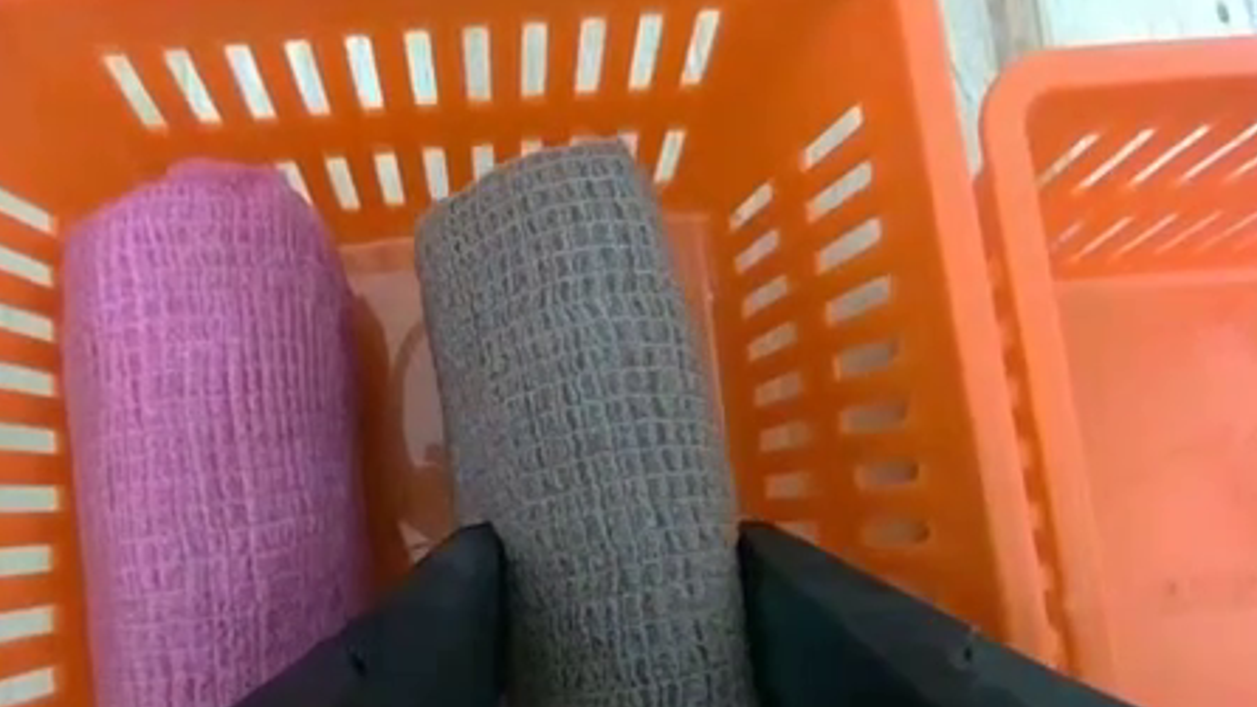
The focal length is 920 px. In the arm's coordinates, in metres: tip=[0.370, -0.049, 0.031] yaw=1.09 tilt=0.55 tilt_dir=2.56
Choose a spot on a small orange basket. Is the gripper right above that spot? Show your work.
Small orange basket: pixel (1207, 176)
Where the gripper would land: (619, 552)
Gap right in the picture ~ 0.080 m
Gap up in the picture ~ 0.050 m
Picture right, in the arm's axes = (cos(yaw), sin(yaw)) = (cos(1.09), sin(1.09)) = (0.462, 0.887)
Picture up, in the arm's axes = (-sin(yaw), cos(yaw)) = (-0.887, 0.462)
Move = gap right * picture right + gap up * picture up = 0.080 * (0.462, 0.887) + 0.050 * (-0.887, 0.462) = (-0.007, 0.094) m
Goal = tip + move = (0.370, -0.049) + (-0.007, 0.094) = (0.363, 0.045) m
Length of the move = sqrt((-0.007)**2 + 0.094**2) = 0.094 m
Lined up (within 0.02 m)? 0.094 >= 0.02, so no
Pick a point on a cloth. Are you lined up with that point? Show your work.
Cloth: pixel (204, 274)
Where the gripper would land: (619, 552)
Gap right in the picture ~ -0.048 m
Gap up in the picture ~ 0.030 m
Picture right, in the arm's axes = (cos(yaw), sin(yaw)) = (cos(1.09), sin(1.09)) = (0.462, 0.887)
Picture up, in the arm's axes = (-sin(yaw), cos(yaw)) = (-0.887, 0.462)
Move = gap right * picture right + gap up * picture up = -0.048 * (0.462, 0.887) + 0.030 * (-0.887, 0.462) = (-0.049, -0.029) m
Goal = tip + move = (0.370, -0.049) + (-0.049, -0.029) = (0.321, -0.078) m
Length of the move = sqrt((-0.049)**2 + (-0.029)**2) = 0.057 m
Lined up (within 0.02 m)? 0.057 >= 0.02, so no
